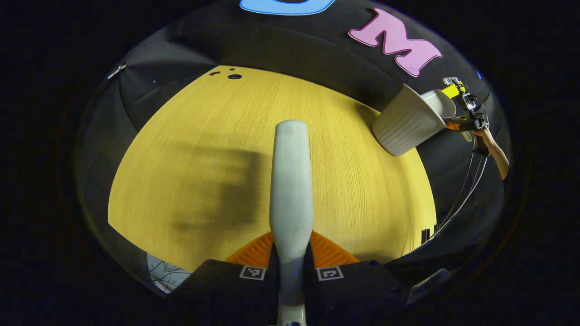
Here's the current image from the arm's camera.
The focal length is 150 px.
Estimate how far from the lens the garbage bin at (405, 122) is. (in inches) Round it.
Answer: 13
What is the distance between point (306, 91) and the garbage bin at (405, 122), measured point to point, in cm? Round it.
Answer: 36
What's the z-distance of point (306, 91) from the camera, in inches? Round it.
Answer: 18
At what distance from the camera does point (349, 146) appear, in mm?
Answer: 366
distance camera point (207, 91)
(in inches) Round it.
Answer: 13
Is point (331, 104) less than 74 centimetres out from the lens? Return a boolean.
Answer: true
